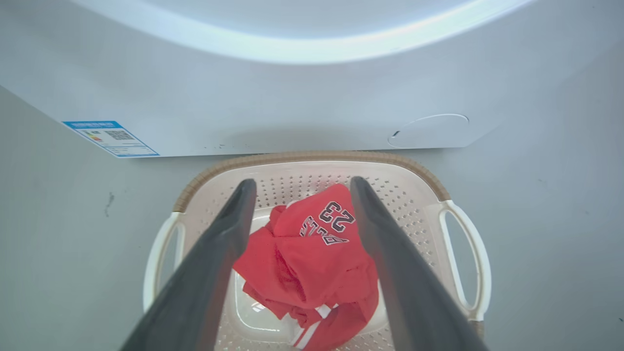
1. From where the camera stands, is the spot at pixel [498, 277] or the clothes at [312, 273] closer? Tell me briefly.
The clothes at [312, 273] is nearer the lens.
2. What is the depth value of the spot at pixel [564, 181]? Tell me briefly.
Estimated at 44.4 centimetres.
3. What's the extra depth of the spot at pixel [538, 182] beyond the spot at pixel [469, 97]? Tell me briefly.
The gap is 15.9 centimetres.
